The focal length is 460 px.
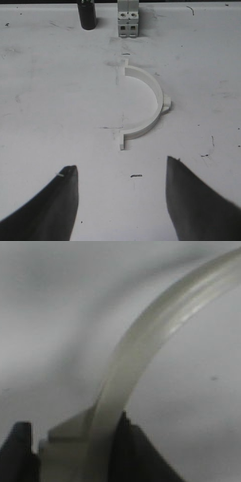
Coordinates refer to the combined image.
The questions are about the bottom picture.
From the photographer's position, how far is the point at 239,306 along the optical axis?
19.4 cm

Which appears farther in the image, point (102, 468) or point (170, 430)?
point (170, 430)

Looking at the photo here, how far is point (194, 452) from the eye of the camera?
7.78 inches

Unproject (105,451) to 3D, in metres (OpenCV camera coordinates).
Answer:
(-0.004, 0.024, 0.125)

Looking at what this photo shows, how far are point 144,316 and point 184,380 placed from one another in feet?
0.243

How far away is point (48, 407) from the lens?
185mm

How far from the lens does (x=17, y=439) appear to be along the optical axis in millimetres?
112

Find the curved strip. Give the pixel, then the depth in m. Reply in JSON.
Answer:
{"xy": [173, 327], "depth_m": 0.123}

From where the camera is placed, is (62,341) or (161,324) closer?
(161,324)

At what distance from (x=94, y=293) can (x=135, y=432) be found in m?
0.082

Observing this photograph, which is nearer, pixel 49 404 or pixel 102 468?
pixel 102 468

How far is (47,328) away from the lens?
0.182 meters

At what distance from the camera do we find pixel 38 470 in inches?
4.71

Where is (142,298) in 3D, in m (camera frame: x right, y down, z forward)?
(0.009, -0.025, 0.187)

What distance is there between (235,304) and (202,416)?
4.8 centimetres

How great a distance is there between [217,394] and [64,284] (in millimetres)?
77

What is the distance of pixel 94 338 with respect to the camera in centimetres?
18.6

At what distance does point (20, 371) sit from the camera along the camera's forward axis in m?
0.182
